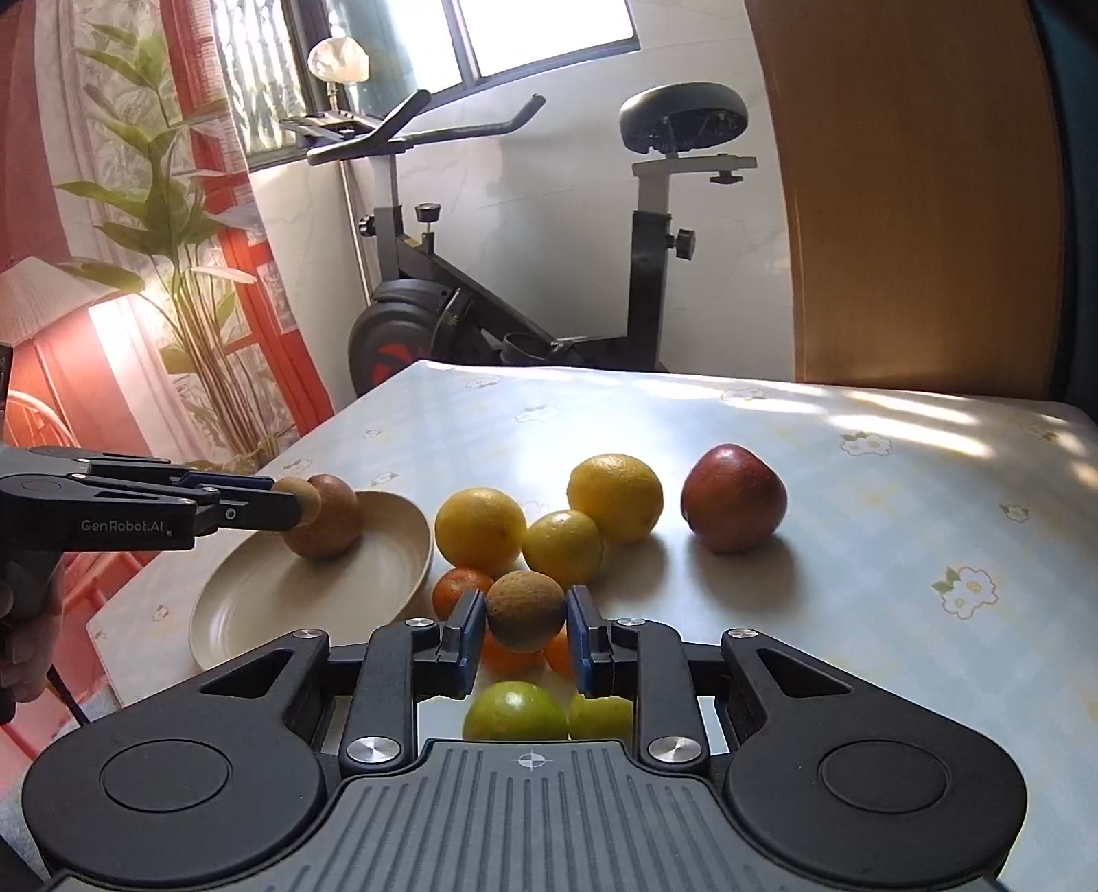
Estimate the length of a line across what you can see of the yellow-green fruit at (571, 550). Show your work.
Actual size ~ 4.8 cm
Opposite edges: (530, 525), (600, 568)
Apparent size = sqrt((600 - 530)**2 + (568 - 525)**2) = 82 px
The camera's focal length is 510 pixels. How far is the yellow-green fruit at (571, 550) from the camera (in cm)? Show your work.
Depth = focal length * actual size / apparent size = 510 * 4.8 / 82 = 29.9 cm
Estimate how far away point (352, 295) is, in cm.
137.2
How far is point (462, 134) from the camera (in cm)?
99.8
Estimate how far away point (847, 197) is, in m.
0.357
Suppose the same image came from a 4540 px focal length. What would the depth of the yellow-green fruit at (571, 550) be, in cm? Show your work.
Depth = focal length * actual size / apparent size = 4540 * 4.8 / 82 = 265.8 cm
